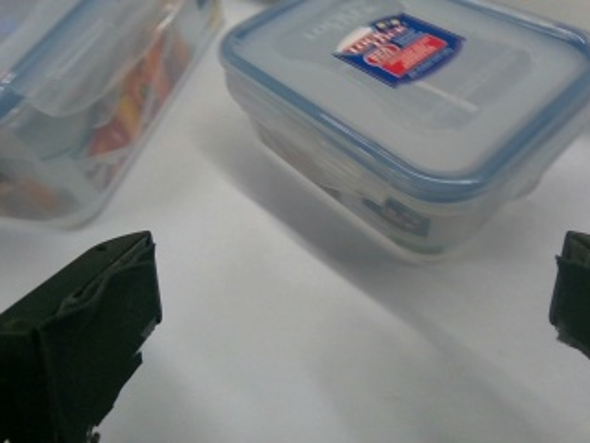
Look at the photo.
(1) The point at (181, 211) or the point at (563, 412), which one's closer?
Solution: the point at (563, 412)
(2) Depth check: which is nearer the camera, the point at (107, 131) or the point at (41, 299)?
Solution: the point at (41, 299)
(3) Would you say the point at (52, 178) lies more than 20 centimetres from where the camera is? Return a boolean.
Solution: false
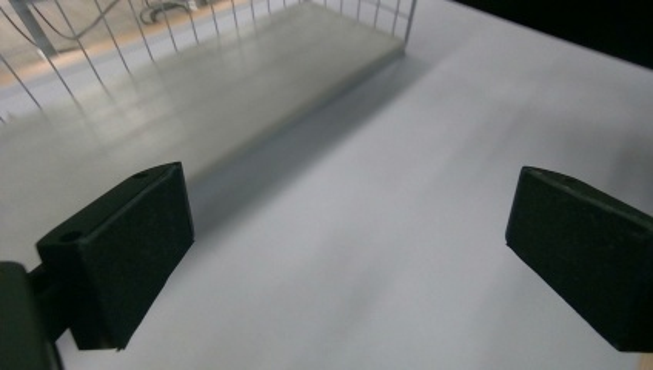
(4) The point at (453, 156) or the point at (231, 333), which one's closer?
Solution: the point at (231, 333)
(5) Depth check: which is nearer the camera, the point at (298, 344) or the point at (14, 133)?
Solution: the point at (298, 344)
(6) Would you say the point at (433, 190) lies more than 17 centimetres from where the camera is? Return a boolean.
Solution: true
